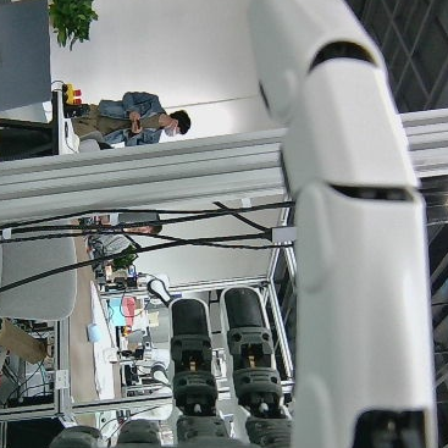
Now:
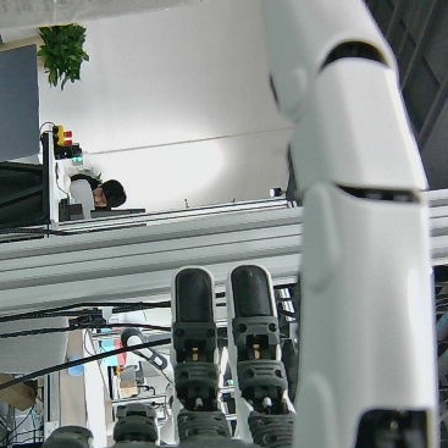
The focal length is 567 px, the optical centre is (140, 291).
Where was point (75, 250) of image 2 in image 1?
[88, 164]
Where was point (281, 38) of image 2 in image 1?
moved
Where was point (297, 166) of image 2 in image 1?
on the gripper
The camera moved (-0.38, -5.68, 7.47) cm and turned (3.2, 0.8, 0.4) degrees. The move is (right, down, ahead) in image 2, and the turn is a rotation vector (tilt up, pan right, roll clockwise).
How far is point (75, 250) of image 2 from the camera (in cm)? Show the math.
In image 1: (88, 164)
Lens distortion: small
With the camera's turn undone = (88, 164) rotated by (-3.2, -0.8, -0.4) degrees = (80, 197)
Disparity in y = 197 - 250 = -53 px
Pixels from centre = 197 - 291 = -94 px
Depth = (focal length × move down - pixels from centre × move ahead) / disparity = (567 × (-5.68) - (-94) × 7.47) / (-53) = (-3220.56 - (-702.18)) / (-53) = -2518.38 / (-53) = 47.5 cm
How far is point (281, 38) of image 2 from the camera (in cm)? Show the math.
In image 1: it moved, so can't triangulate
Estimated depth ≈ 8.8 cm
